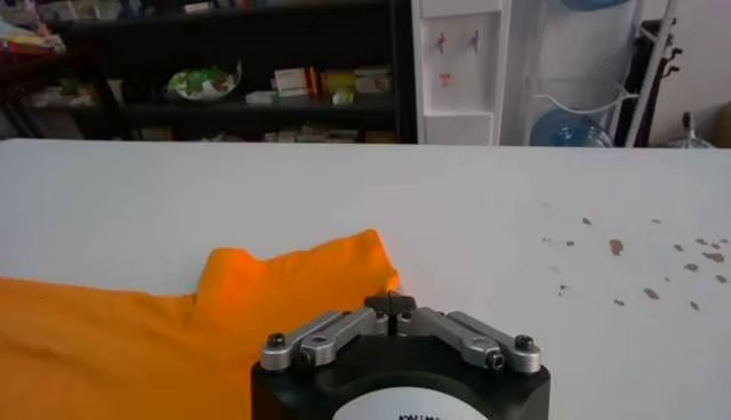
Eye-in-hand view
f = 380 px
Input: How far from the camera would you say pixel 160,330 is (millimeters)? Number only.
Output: 255
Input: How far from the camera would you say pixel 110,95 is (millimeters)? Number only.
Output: 1698
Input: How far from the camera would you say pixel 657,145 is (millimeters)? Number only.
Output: 1484
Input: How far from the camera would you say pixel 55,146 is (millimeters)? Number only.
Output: 571
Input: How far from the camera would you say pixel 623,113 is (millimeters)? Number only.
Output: 1367
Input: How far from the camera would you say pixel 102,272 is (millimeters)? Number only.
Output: 315
